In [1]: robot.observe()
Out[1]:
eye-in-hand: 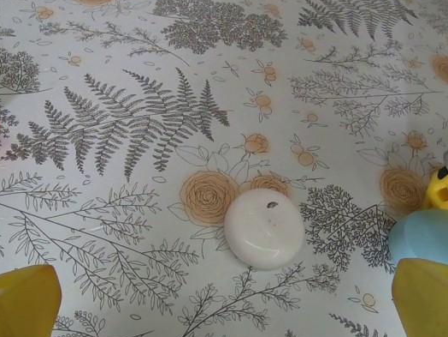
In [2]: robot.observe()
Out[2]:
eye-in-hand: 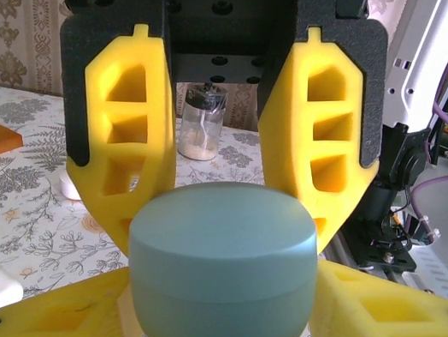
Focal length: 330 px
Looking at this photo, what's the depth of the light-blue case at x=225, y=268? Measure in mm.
54mm
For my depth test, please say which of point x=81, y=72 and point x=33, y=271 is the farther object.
point x=33, y=271
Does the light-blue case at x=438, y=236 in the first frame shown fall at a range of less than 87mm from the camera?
no
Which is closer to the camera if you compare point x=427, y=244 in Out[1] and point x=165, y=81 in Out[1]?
point x=427, y=244 in Out[1]
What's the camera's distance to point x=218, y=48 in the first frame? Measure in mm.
299mm
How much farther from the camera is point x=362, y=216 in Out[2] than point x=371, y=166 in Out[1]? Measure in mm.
178mm
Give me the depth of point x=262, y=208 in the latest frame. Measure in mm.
73mm
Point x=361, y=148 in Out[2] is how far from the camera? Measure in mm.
90mm
